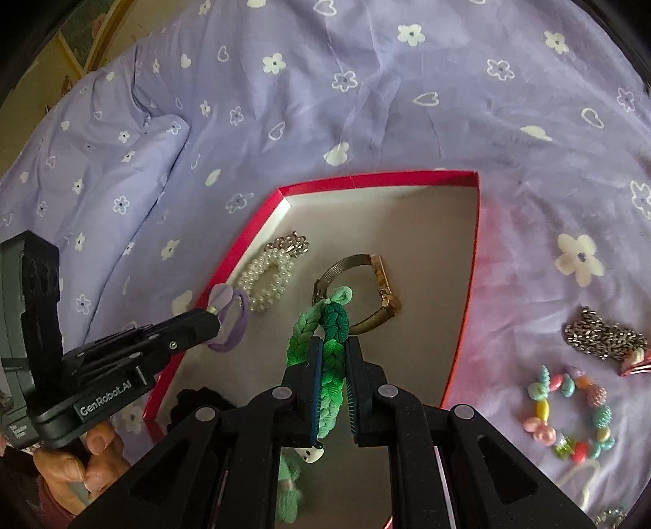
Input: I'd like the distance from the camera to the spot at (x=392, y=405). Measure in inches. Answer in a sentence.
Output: The camera is separated from the spot at (x=392, y=405) by 2.8 inches.
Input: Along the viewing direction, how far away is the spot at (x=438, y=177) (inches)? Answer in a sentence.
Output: The distance between the camera and the spot at (x=438, y=177) comes out to 6.8 inches.
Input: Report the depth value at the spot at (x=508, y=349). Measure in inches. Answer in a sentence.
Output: Measured from the camera, the spot at (x=508, y=349) is 4.3 inches away.
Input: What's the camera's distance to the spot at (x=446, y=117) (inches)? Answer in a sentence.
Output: Seen from the camera, the spot at (x=446, y=117) lies at a depth of 8.5 inches.
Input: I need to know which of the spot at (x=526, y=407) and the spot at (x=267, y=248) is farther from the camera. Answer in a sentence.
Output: Out of the spot at (x=526, y=407) and the spot at (x=267, y=248), the one further from the camera is the spot at (x=267, y=248).
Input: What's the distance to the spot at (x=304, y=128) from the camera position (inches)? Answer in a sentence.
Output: In this image, the depth of the spot at (x=304, y=128) is roughly 13.0 inches.
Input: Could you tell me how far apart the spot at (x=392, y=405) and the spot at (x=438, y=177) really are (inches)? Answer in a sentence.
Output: A straight line from the spot at (x=392, y=405) to the spot at (x=438, y=177) would be 6.7 inches long.
